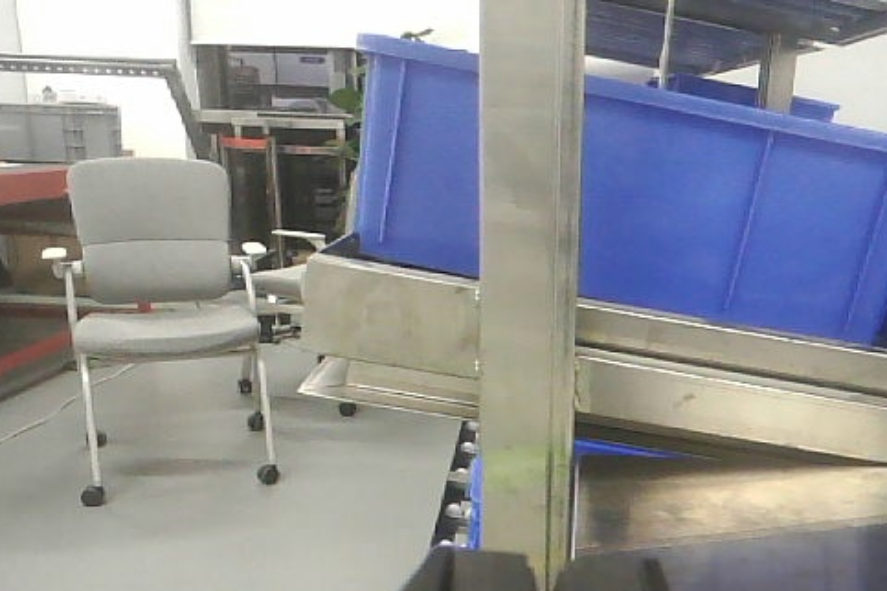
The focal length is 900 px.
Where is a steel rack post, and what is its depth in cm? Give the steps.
Location: (529, 276)
Edges: (480, 300), (575, 300)
Apparent size = 575 - 480 = 95 px
Actual size: about 5.9 cm
Distance = focal length * actual size / apparent size = 900 * 5.9 / 95 = 55.9 cm
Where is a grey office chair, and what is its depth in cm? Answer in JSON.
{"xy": [151, 276], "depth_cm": 252.0}
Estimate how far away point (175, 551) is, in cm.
212.3
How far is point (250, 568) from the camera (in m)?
2.051
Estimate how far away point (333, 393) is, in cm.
69.1
